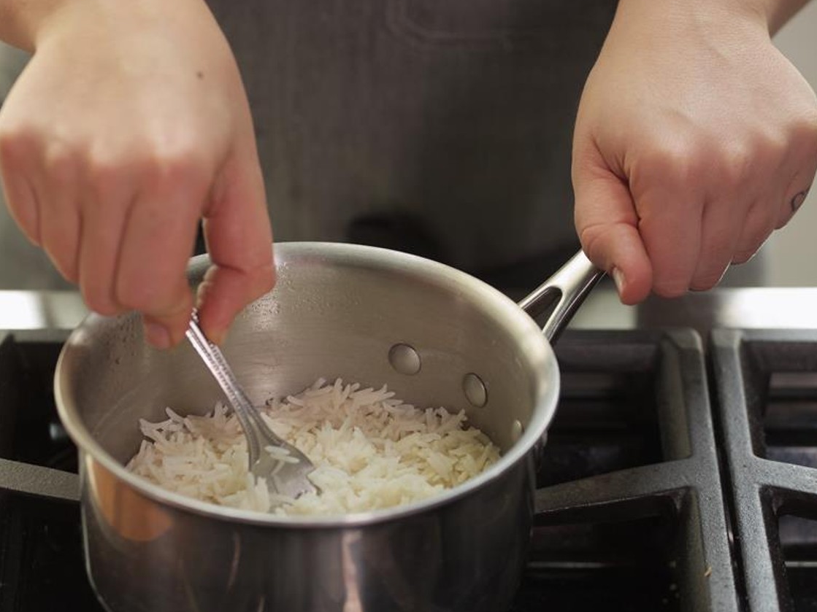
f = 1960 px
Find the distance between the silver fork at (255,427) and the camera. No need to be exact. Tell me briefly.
It's 72 centimeters away.
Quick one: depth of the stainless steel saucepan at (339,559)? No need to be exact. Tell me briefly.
Approximately 61 centimeters.
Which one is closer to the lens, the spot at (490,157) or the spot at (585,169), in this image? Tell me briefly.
The spot at (585,169) is closer to the camera.
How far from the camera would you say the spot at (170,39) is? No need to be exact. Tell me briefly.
67 centimeters, roughly.
